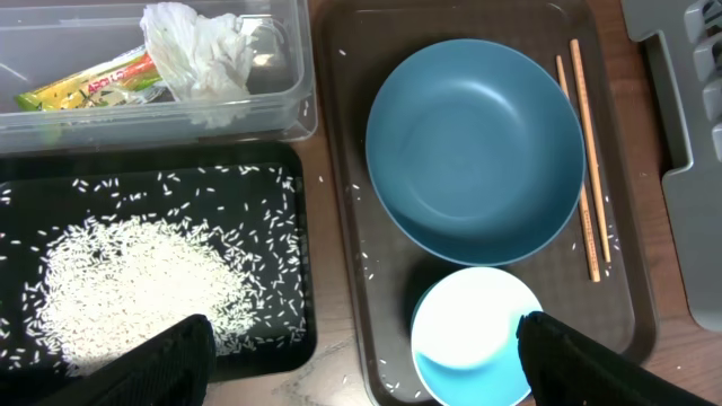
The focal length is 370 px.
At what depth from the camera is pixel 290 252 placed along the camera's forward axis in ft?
1.083

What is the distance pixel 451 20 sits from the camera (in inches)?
14.89

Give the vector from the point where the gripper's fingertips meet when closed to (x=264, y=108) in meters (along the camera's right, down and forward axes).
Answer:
(-0.073, -0.104, 0.176)

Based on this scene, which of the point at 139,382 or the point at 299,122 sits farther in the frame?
the point at 299,122

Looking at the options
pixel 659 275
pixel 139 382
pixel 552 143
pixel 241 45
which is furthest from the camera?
pixel 659 275

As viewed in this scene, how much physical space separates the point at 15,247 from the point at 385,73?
35.5 centimetres

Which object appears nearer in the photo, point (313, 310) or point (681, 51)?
point (313, 310)

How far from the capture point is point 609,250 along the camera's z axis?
0.374 m

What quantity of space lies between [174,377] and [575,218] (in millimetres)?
393

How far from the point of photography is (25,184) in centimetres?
30.5

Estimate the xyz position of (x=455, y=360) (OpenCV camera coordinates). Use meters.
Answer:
(0.084, 0.144, 0.336)

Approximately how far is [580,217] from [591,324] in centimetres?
10.8

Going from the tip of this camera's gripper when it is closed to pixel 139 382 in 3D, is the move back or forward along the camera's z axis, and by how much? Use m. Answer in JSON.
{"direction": "back", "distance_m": 0.027}

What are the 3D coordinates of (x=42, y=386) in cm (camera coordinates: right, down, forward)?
(-25.5, 14.5, 28.8)

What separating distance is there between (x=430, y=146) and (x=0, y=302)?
0.387 meters

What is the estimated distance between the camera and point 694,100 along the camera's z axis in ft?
1.162

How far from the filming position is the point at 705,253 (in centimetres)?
36.0

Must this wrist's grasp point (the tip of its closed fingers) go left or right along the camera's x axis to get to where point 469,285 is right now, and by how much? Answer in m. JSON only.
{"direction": "right", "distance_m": 0.096}

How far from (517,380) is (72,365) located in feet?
1.206

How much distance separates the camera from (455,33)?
0.378 m

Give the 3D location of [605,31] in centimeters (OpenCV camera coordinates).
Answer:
(27.1, -19.4, 40.7)

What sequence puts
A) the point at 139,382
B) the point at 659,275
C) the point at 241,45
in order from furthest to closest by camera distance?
the point at 659,275
the point at 241,45
the point at 139,382

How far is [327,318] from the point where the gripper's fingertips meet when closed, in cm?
24.5

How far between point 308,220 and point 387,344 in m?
0.134

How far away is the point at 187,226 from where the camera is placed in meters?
0.320

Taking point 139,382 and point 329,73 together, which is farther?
point 329,73

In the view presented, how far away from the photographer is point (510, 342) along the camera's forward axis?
338 millimetres
